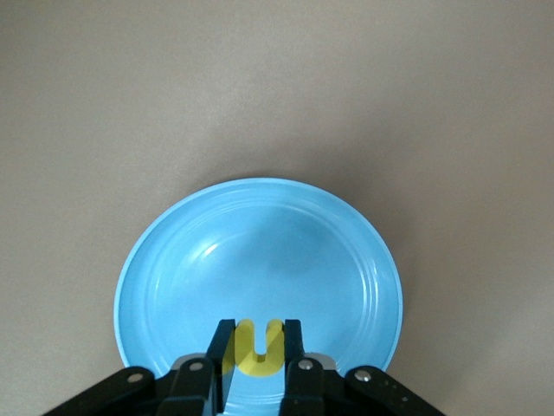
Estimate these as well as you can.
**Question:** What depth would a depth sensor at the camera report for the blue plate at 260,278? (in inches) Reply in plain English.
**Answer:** Roughly 9.6 inches.

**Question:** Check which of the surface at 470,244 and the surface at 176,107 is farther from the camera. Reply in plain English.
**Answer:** The surface at 470,244 lies farther out.

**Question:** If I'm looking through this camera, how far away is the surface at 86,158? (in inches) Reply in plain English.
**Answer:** 8.8 inches from the camera.

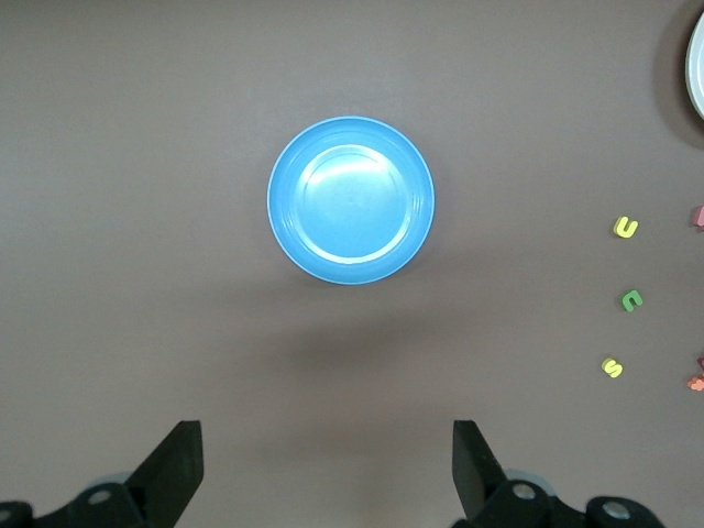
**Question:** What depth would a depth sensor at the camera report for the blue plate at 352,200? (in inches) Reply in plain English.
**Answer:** Roughly 20.5 inches.

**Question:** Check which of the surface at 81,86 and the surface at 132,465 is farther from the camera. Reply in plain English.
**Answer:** The surface at 132,465 lies farther out.

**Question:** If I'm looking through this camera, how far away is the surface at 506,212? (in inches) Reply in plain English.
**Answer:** 21.0 inches from the camera.

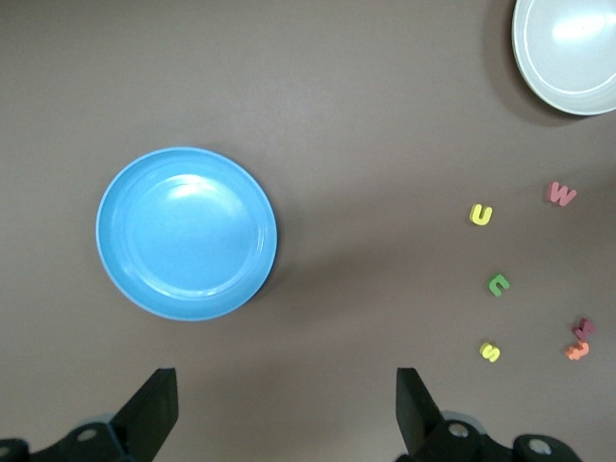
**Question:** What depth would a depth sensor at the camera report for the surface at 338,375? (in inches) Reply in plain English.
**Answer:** Roughly 19.3 inches.

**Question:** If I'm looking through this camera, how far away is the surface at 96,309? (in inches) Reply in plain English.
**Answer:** 17.5 inches from the camera.

